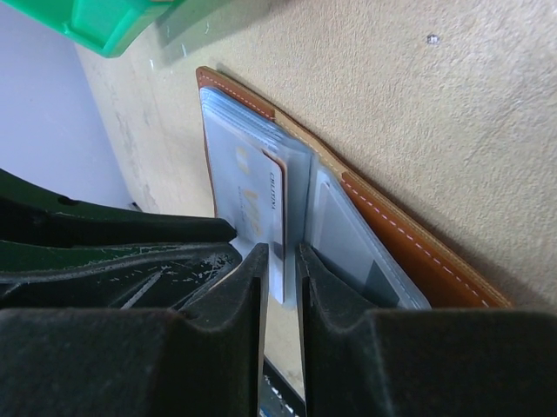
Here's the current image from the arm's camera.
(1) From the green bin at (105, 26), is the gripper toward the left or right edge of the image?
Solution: right
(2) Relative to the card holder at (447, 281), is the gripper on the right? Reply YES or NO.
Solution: NO
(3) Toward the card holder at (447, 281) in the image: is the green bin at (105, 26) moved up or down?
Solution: down
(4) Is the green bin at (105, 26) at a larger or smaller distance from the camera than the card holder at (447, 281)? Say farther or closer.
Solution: farther
